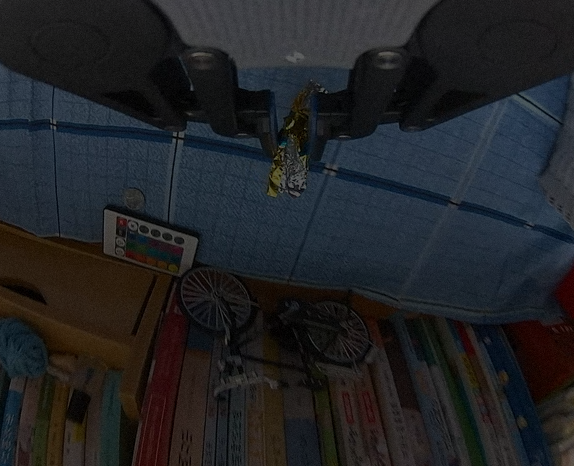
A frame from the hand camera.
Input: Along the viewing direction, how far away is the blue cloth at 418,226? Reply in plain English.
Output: That's 249mm.
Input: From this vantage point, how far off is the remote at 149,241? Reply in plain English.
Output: It's 245mm away.
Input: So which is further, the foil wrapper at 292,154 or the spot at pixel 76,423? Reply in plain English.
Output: the spot at pixel 76,423
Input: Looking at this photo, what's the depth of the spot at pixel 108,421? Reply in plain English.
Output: 179mm from the camera.
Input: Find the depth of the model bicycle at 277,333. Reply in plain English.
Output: About 259mm.
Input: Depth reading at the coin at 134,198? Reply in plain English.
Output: Estimated at 228mm.
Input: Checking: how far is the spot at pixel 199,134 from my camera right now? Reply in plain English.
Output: Estimated at 204mm.
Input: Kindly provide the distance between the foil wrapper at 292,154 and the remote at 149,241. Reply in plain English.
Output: That's roughly 171mm.
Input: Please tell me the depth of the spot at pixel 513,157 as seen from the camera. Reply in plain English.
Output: I'd estimate 212mm.
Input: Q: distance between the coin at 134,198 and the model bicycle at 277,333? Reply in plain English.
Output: Just about 160mm.
